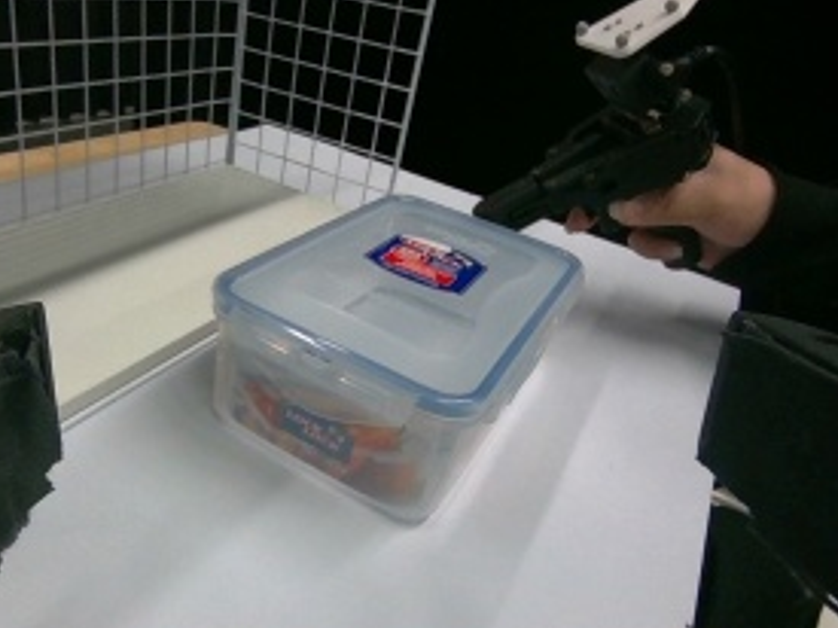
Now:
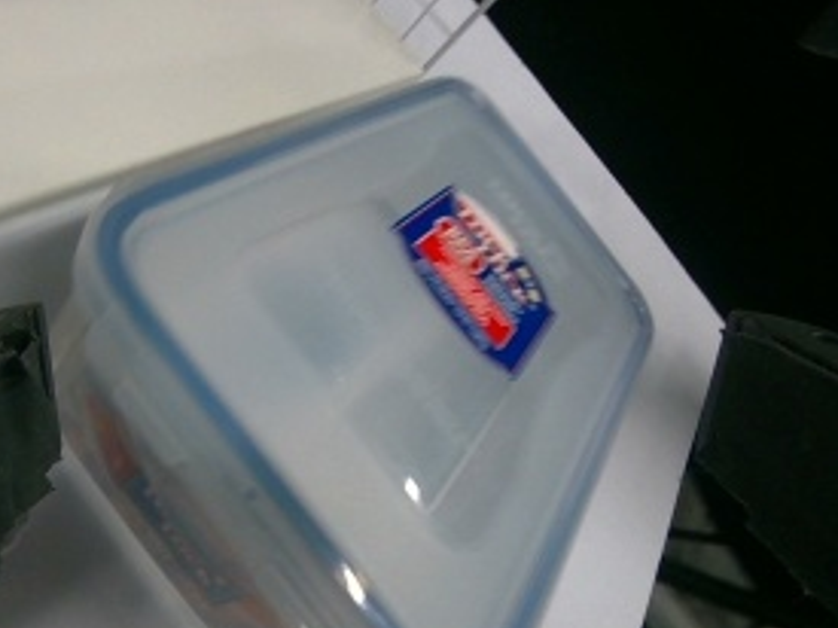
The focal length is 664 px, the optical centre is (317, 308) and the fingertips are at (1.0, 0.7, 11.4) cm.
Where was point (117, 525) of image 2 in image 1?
[286, 458]
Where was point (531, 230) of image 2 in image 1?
[460, 239]
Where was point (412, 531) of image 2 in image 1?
[421, 356]
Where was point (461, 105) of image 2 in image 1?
[399, 204]
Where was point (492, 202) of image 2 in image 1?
[428, 234]
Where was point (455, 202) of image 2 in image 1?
[402, 239]
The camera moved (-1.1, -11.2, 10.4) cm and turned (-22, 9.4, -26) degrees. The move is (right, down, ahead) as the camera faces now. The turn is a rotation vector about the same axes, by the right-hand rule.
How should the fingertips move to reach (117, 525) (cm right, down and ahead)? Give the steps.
Match in image 1: (286, 458)
Lens distortion: small
With the camera's turn undone = (286, 458) rotated by (22, -9.4, 26) degrees = (172, 154)
Parallax in y = 154 - 525 = -371 px
Pixels from centre = 154 - 308 = -154 px
Depth = (focal length * move down - pixels from centre * move ahead) / parallax = (664 * (-11.2) - (-154) * 10.4) / (-371) = (-7436.8 - (-1601.6)) / (-371) = -5835.2 / (-371) = 15.7 cm
Right of the camera = (x - centre x) * depth / focal length = (117 - 317) * 15.7 / 664 = -4.7 cm
Down from the camera = (y - centre y) * depth / focal length = (525 - 308) * 15.7 / 664 = 5.1 cm
From the fingertips = (right, down, depth) - fingertips = (-4.7, 5.1, 15.7) - (1.0, 0.7, 11.4) = (-5.7, 4.4, 4.3) cm
Between the fingers? no
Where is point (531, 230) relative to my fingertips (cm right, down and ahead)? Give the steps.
Match in image 1: (460, 239)
Lens distortion: small
With the camera's turn undone = (460, 239) rotated by (22, -9.4, 26) degrees = (437, 25)
Parallax in y = 25 - 230 = -205 px
Pixels from centre = 25 - 308 = -283 px
Depth = (focal length * move down - pixels from centre * move ahead) / parallax = (664 * (-11.2) - (-283) * 10.4) / (-205) = (-7436.8 - (-2943.2)) / (-205) = -4493.6 / (-205) = 21.9 cm
Right of the camera = (x - centre x) * depth / focal length = (531 - 317) * 21.9 / 664 = 7.1 cm
Down from the camera = (y - centre y) * depth / focal length = (230 - 308) * 21.9 / 664 = -2.6 cm
From the fingertips = (right, down, depth) - fingertips = (7.1, -2.6, 21.9) - (1.0, 0.7, 11.4) = (6.1, -3.3, 10.5) cm
Between the fingers? no
